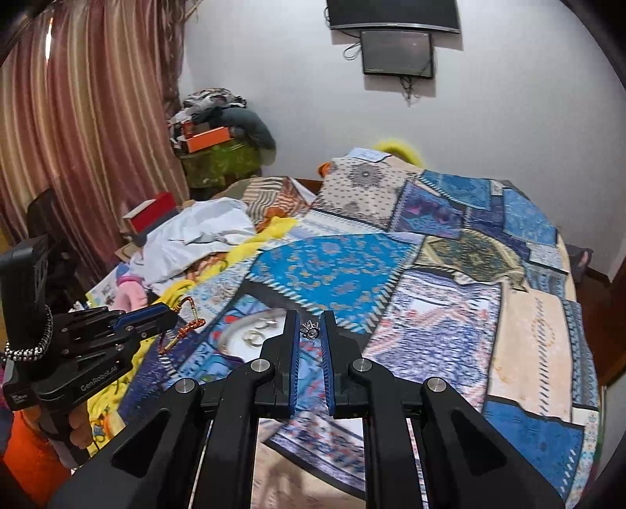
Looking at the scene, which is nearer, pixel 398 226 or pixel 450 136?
pixel 398 226

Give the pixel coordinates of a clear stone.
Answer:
[310,332]

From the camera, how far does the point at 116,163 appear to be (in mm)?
1218

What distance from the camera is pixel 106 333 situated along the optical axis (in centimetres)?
15.7

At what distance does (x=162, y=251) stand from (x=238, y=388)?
80.6cm

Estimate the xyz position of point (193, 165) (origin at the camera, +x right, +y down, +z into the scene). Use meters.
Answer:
(-0.801, -0.672, 1.506)

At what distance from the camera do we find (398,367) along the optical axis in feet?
0.70

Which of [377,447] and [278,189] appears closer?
[377,447]

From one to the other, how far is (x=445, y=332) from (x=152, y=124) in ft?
6.52

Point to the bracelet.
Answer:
(183, 331)

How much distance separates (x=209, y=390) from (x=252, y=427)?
22 mm

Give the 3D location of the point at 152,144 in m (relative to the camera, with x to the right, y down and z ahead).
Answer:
(-1.121, -0.842, 1.369)

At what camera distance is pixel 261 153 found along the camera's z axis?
1.76 meters

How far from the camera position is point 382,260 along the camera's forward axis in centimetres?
40.4

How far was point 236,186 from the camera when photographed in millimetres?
1190

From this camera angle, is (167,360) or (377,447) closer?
(377,447)

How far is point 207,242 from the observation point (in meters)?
0.75

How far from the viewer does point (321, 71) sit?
1176 mm

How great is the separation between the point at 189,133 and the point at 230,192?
2.247ft
